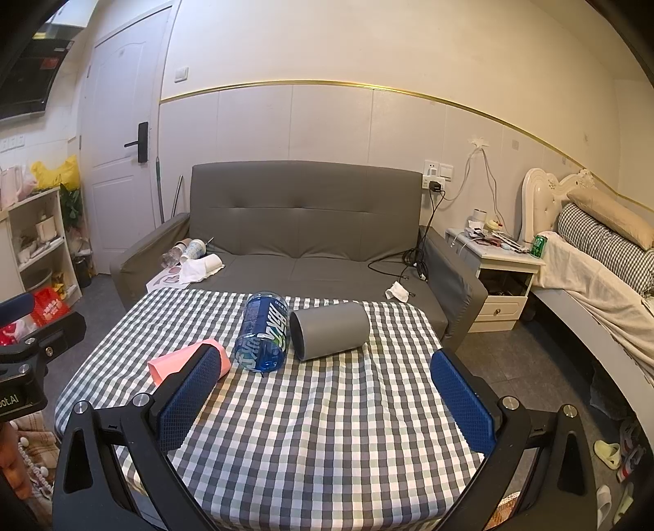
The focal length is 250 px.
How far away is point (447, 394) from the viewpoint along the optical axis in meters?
0.09

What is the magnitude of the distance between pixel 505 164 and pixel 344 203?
1.03 metres

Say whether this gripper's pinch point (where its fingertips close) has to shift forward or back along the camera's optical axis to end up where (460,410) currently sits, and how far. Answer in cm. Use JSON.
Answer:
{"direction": "back", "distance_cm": 5.6}

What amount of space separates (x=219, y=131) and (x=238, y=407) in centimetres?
132.1

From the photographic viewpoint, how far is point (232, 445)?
8.47 inches

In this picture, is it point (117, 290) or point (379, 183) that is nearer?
point (117, 290)

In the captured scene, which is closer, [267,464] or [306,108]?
[267,464]

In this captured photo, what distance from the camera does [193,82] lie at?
0.94m

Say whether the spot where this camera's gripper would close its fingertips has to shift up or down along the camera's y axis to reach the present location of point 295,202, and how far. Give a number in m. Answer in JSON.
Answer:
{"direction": "up", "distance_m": 0.377}

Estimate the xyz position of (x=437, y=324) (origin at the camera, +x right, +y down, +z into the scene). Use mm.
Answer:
(402, 181, 844)

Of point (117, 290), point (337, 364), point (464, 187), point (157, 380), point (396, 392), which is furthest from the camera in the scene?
point (464, 187)

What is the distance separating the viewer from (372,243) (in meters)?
1.19

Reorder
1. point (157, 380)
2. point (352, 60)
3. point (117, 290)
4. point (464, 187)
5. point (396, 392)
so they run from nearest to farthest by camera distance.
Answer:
point (157, 380) → point (396, 392) → point (117, 290) → point (352, 60) → point (464, 187)

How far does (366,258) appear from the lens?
3.971 ft

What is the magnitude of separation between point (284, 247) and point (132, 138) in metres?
1.26

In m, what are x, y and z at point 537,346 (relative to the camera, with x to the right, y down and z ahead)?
(1.259, 0.431, 1.073)

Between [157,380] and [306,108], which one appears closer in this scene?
[157,380]

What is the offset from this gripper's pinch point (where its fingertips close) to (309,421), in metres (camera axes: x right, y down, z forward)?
(-0.021, 0.129, 0.122)

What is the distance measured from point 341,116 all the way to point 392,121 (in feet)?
0.84

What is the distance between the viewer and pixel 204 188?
113.0cm

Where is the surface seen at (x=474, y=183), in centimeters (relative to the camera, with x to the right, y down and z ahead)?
(83.5, -51.7, 118.9)

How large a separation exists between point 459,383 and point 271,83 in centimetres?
139.6

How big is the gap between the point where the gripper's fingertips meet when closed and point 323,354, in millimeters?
221

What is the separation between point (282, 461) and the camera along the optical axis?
0.20 m

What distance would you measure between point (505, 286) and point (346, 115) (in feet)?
4.39

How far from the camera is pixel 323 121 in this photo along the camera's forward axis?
1.08m

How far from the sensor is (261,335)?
0.29 m
